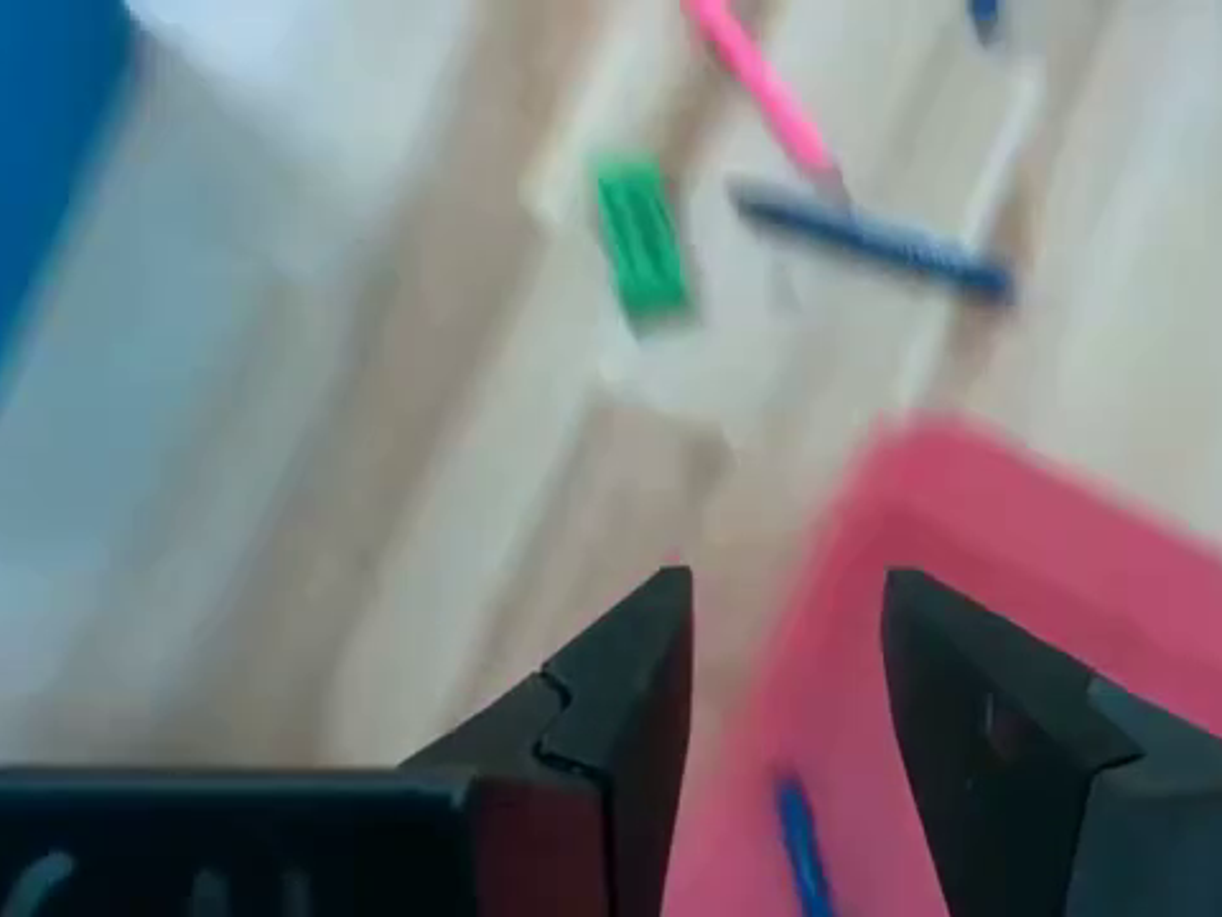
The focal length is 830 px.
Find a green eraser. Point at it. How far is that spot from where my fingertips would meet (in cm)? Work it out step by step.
Where the fingertips would meet: pixel (802, 609), depth ≈ 11.0 cm
Green eraser: pixel (637, 227), depth ≈ 24.2 cm
Forward = object depth - fingertip depth = 24.2 - 11.0 = 13.2 cm
Right of the fingertips ≈ -3.6 cm
Down from the fingertips ≈ -8.9 cm
Distance = √(forward² + right² + down²) = √(13.2² + (-3.6)² + (-8.9)²) = 16.3 cm
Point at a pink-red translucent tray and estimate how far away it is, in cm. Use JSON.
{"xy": [1220, 645], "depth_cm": 24.4}
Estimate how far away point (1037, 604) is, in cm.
24.1
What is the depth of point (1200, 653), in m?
0.243
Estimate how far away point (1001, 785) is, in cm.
7.2
